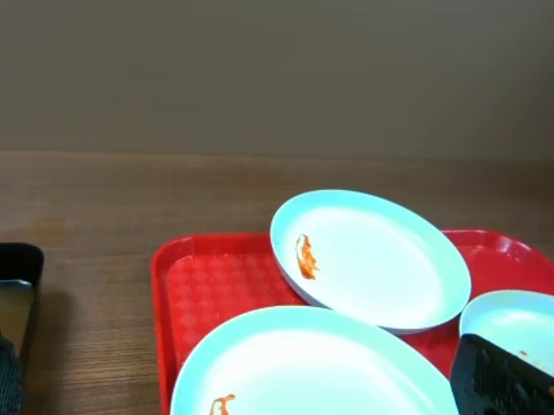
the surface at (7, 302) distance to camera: 0.31 m
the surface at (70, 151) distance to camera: 0.56 m
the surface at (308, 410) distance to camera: 0.28 m
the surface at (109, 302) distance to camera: 0.34 m
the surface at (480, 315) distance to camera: 0.39 m
